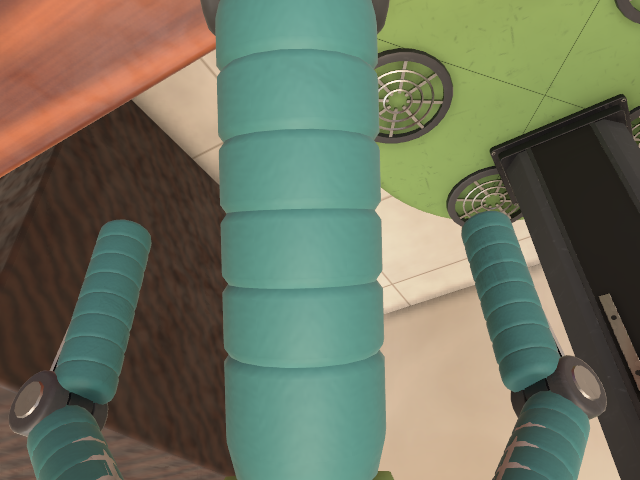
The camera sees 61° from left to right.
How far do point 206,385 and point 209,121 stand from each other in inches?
18.33

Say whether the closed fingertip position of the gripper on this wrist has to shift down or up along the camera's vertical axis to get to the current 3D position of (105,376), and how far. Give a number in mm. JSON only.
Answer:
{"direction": "down", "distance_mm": 53}

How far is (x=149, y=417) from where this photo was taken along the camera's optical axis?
0.724m

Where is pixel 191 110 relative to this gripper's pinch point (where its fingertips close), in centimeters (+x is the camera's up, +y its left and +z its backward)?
(20.9, 22.6, -84.0)

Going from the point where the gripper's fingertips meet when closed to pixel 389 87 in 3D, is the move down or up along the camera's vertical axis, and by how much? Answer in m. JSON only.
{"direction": "up", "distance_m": 0.165}

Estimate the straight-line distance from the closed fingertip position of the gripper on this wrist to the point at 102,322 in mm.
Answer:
63

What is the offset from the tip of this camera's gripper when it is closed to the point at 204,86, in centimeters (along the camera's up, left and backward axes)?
(24.1, 19.5, -80.3)

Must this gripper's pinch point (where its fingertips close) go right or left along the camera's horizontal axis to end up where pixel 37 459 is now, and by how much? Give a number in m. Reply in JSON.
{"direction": "left", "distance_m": 0.052}

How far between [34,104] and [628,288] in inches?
22.67

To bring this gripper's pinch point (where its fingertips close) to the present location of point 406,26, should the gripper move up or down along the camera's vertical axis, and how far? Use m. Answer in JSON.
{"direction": "up", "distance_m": 0.216}

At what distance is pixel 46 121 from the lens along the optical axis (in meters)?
0.433

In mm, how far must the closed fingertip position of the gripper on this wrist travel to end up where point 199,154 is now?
957

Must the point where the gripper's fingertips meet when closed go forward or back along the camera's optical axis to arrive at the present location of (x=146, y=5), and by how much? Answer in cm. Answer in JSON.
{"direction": "forward", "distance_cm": 23.3}

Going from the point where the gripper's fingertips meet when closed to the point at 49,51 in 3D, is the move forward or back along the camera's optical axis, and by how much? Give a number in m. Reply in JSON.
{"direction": "forward", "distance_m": 0.256}

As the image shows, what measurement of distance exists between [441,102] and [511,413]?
2.633 ft

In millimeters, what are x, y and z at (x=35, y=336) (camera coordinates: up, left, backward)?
(-110, 323, -617)

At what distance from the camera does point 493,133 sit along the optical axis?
2.385ft

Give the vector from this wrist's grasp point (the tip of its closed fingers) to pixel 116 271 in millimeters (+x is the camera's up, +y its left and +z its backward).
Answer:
(-30, 47, -5)

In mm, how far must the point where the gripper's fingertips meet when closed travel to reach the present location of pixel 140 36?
302

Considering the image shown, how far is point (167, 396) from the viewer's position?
767mm
